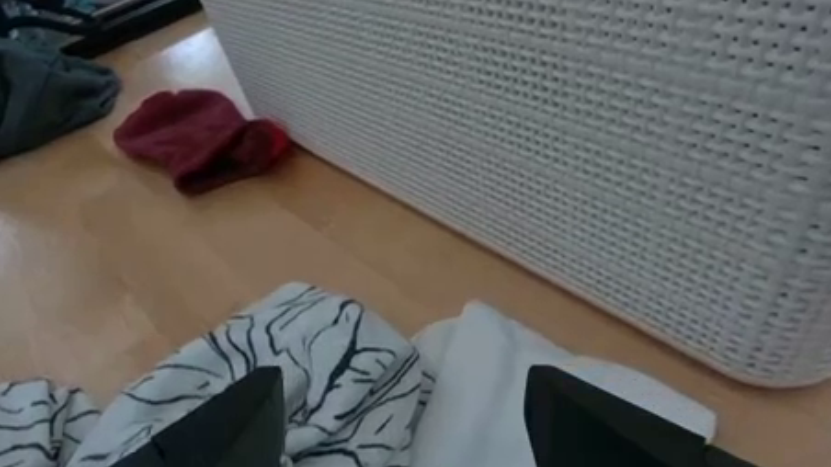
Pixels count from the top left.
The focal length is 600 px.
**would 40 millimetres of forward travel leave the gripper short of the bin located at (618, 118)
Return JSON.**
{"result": true}

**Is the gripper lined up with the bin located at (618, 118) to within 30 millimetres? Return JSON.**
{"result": false}

